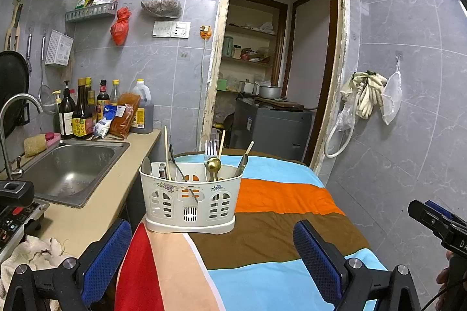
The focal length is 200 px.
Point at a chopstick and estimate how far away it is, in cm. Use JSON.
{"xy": [167, 171], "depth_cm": 37.3}
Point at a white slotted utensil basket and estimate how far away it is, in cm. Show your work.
Location: (171, 206)
Endpoints: (144, 197), (237, 198)
Apparent size = √((237 - 144)² + (198 - 197)²) = 93 px
True size ≈ 17.6 cm
Depth = focal length × true size / apparent size = 200 × 17.6 / 93 = 37.8 cm
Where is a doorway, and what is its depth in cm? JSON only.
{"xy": [236, 68], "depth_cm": 210.5}
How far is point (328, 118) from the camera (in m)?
1.02
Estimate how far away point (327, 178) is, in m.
1.17
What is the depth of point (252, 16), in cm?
184.1
